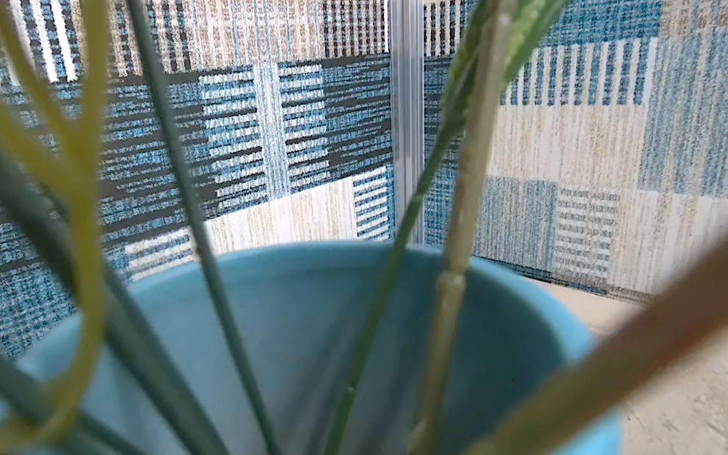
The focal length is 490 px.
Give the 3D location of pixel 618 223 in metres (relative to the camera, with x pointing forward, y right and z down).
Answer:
(0.592, 0.287, -0.002)

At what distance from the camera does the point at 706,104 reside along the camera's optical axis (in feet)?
1.689

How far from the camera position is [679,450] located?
0.338 meters

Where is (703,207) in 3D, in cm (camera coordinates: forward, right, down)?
(53.4, 34.2, -1.6)

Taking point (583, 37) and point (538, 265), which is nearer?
point (583, 37)

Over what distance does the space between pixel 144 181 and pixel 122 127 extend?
51 millimetres

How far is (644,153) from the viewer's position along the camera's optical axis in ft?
1.837

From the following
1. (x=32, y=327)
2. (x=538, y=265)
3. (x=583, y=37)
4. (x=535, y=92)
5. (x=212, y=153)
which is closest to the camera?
(x=32, y=327)

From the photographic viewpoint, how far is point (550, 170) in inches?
24.82

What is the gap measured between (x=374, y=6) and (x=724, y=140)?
0.418 m

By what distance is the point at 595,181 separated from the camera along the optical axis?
598 mm

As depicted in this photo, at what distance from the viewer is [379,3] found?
68.1 cm

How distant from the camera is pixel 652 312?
0.044 meters

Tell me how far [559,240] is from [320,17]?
1.279 ft

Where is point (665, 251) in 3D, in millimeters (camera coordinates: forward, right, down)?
(565, 325, 27)

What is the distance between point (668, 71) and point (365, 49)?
0.342m

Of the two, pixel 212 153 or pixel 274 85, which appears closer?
pixel 212 153

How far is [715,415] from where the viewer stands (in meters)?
0.369

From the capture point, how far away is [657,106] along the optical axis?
1.781 ft

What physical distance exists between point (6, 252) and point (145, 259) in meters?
0.121

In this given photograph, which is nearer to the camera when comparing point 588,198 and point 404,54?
point 588,198

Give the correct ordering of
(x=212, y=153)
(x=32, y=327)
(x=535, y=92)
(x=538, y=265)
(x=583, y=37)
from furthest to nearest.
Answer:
(x=538, y=265) → (x=535, y=92) → (x=583, y=37) → (x=212, y=153) → (x=32, y=327)

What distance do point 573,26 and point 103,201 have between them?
0.517m
